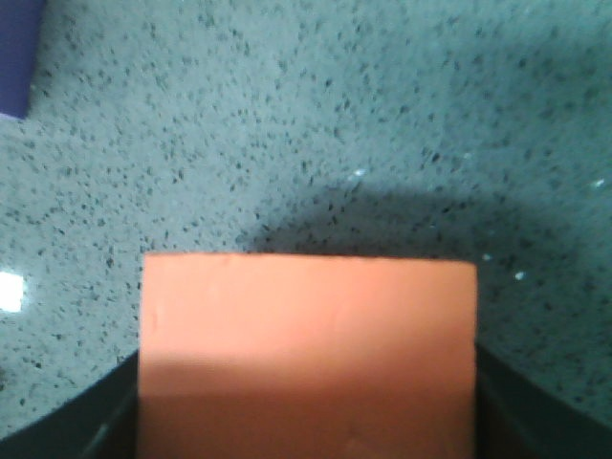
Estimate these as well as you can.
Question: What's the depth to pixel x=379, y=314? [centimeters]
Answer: 7.9 centimeters

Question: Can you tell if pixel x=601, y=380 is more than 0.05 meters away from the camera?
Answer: yes

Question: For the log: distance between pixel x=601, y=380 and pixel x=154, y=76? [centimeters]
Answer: 17.1 centimeters

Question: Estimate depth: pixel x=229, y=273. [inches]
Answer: 3.2 inches

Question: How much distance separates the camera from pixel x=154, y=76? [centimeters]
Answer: 17.1 centimeters

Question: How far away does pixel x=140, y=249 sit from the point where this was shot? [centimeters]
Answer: 16.7 centimeters

